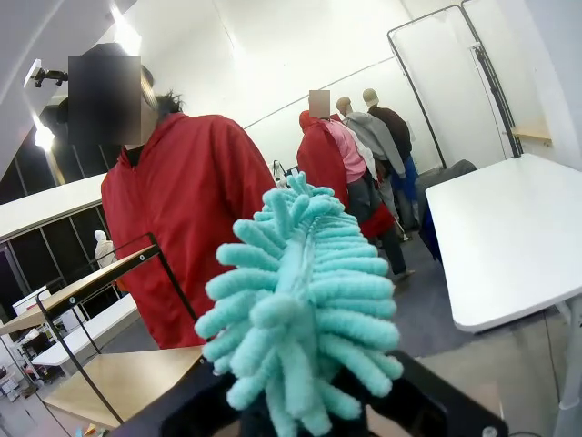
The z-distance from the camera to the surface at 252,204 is 0.7 m.
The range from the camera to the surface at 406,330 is 2.1 m.
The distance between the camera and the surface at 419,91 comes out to 4.1 m.
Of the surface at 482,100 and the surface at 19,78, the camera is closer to the surface at 19,78.
